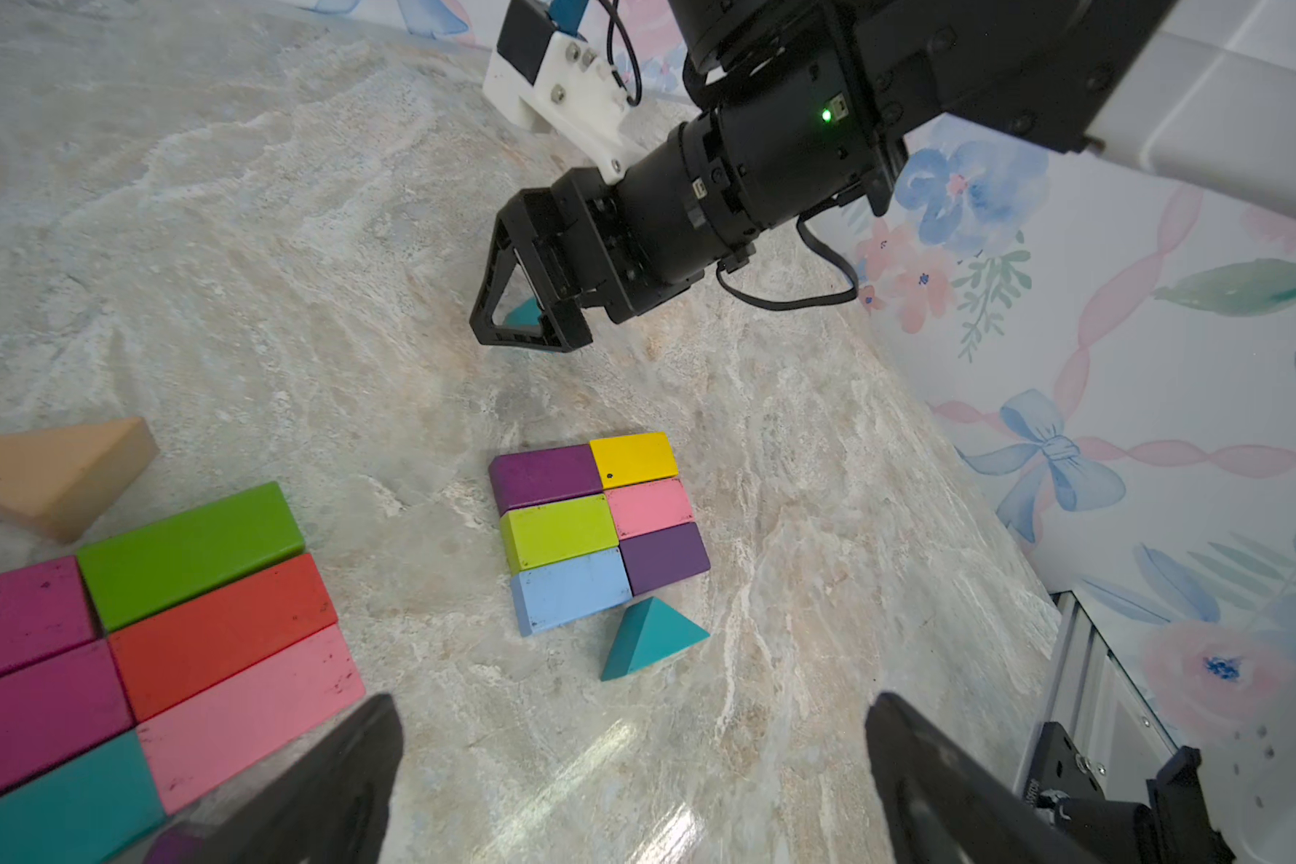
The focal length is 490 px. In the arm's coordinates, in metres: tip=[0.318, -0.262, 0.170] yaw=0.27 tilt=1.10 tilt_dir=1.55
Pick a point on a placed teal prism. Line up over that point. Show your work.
Placed teal prism: at (649, 636)
Going straight down, the gripper lands at: (459, 740)
Gap right in the image ≈ 0.080 m
Gap up in the image ≈ 0.043 m
Image right, in the arm's axes = (cos(yaw), sin(yaw)) = (cos(0.27), sin(0.27)) = (0.964, 0.267)
Image up, in the arm's axes = (-sin(yaw), cos(yaw)) = (-0.267, 0.964)
Move = gap right * image right + gap up * image up = 0.080 * (0.964, 0.267) + 0.043 * (-0.267, 0.964) = (0.066, 0.063) m
New position = tip + move = (0.318, -0.262) + (0.066, 0.063) = (0.384, -0.199) m
Length of the move = sqrt(0.066^2 + 0.063^2) = 0.091 m
Lined up before moving (within 0.02 m)? 0.091 >= 0.02, so no
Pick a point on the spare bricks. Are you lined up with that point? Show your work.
Spare bricks: at (220, 632)
Going straight down, the gripper lands at: (459, 740)
Gap right in the image ≈ -0.094 m
Gap up in the image ≈ 0.030 m
Image right, in the arm's axes = (cos(yaw), sin(yaw)) = (cos(0.27), sin(0.27)) = (0.964, 0.267)
Image up, in the arm's axes = (-sin(yaw), cos(yaw)) = (-0.267, 0.964)
Move = gap right * image right + gap up * image up = -0.094 * (0.964, 0.267) + 0.030 * (-0.267, 0.964) = (-0.099, 0.004) m
New position = tip + move = (0.318, -0.262) + (-0.099, 0.004) = (0.219, -0.258) m
Length of the move = sqrt((-0.099)^2 + 0.004^2) = 0.099 m
Lined up (within 0.02 m)? 0.099 >= 0.02, so no
